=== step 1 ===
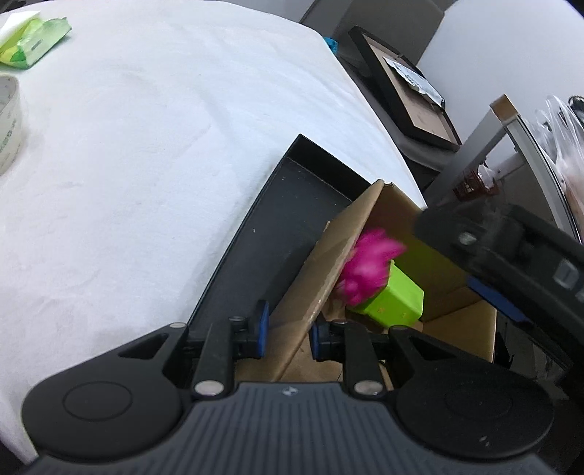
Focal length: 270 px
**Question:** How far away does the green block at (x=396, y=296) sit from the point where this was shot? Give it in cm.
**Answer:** about 18.7cm

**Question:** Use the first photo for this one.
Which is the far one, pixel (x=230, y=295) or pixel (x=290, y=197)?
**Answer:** pixel (x=290, y=197)

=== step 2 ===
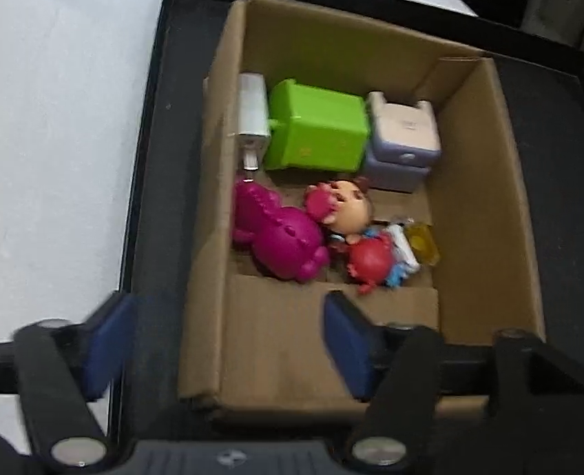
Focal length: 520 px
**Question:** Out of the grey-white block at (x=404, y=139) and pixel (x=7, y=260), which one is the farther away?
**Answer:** the grey-white block at (x=404, y=139)

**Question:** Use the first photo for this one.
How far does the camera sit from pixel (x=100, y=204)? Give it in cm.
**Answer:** about 17.0cm

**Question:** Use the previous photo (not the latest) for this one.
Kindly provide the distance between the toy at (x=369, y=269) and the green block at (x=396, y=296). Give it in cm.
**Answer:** about 3.5cm

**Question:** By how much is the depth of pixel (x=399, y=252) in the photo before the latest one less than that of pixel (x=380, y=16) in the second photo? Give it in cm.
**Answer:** 20.6cm

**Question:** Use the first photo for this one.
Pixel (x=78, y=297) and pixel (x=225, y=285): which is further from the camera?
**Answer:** pixel (x=225, y=285)

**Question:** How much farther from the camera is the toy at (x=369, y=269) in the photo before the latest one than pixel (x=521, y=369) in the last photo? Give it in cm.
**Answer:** 9.1cm

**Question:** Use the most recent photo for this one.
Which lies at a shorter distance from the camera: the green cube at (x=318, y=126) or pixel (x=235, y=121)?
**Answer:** pixel (x=235, y=121)

